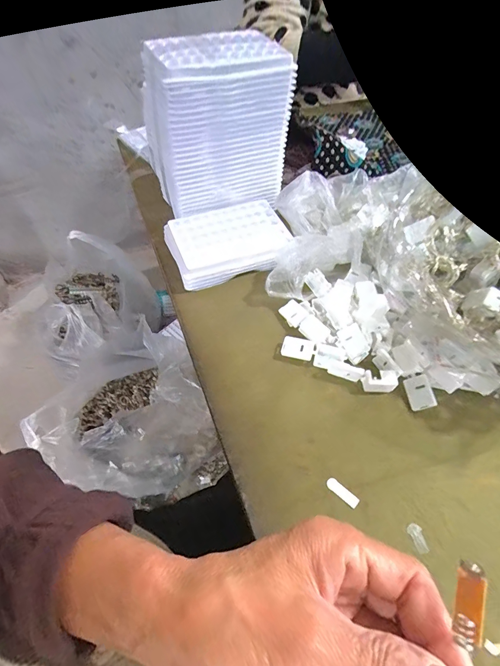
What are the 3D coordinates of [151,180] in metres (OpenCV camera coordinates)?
(-0.144, -0.223, 0.488)

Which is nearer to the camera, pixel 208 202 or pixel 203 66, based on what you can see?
pixel 203 66

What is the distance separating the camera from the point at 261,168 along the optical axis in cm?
37.5

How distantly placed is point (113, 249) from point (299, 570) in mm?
984

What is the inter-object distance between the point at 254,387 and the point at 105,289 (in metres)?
0.919

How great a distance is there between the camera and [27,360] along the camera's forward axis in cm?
114.0

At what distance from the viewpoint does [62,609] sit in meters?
0.179

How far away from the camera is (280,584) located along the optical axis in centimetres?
14.1

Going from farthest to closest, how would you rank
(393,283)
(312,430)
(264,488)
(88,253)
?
(88,253), (393,283), (312,430), (264,488)

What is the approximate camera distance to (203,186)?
0.361 meters

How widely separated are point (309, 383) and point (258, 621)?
18.1cm

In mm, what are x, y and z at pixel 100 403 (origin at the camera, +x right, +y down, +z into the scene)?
(-364, 170, 812)

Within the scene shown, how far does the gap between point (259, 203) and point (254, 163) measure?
0.042 m

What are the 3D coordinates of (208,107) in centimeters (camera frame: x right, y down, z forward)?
(-3.8, -20.4, 30.2)

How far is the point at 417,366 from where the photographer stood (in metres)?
0.277

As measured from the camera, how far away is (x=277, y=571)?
0.477 ft

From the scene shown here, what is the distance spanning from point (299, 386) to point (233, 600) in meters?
0.173

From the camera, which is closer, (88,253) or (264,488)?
(264,488)

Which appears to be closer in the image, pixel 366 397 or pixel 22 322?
pixel 366 397

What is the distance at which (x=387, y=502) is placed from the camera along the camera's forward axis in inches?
9.21

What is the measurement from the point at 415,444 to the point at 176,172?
1.081ft

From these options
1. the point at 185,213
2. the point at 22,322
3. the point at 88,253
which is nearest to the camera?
the point at 185,213

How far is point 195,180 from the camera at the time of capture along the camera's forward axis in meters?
0.351
